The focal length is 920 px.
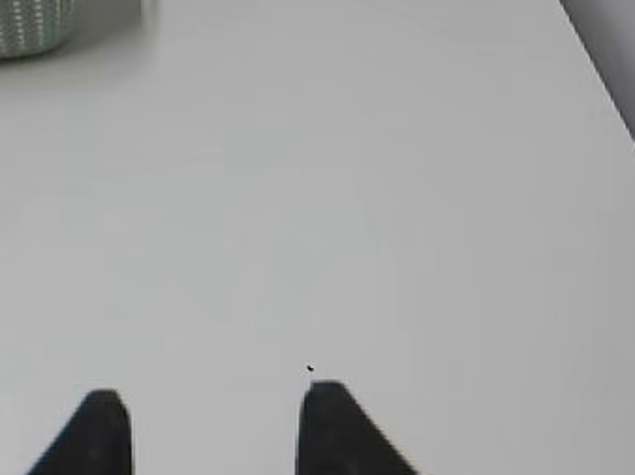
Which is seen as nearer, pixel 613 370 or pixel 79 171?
pixel 613 370

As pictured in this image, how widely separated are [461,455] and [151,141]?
0.220 m

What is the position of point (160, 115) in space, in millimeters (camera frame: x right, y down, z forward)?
(-83, -65, 483)

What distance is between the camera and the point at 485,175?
472 millimetres

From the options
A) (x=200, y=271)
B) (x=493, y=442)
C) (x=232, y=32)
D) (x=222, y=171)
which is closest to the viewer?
(x=493, y=442)

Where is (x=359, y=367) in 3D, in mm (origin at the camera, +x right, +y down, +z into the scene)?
(18, 55, 393)

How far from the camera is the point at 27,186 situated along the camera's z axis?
44.3 cm

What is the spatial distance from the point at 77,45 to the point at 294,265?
0.642ft

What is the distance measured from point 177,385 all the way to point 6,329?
0.081 m

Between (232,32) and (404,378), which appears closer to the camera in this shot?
(404,378)

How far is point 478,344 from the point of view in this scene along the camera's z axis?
406 millimetres

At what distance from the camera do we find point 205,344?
0.393m

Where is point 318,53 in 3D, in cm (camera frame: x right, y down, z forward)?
(0.0, -10.4, 52.5)

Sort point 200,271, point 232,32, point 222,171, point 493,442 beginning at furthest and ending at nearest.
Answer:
1. point 232,32
2. point 222,171
3. point 200,271
4. point 493,442

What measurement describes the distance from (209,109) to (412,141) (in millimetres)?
108

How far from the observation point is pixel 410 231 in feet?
1.455

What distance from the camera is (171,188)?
1.477 feet

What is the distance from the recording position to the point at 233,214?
0.442 meters

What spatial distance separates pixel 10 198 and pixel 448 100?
235mm

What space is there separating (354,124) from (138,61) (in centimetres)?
12.7

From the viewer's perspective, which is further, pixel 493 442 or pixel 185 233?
pixel 185 233

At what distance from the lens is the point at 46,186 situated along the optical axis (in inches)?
17.51

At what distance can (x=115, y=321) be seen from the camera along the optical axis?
1.300 ft
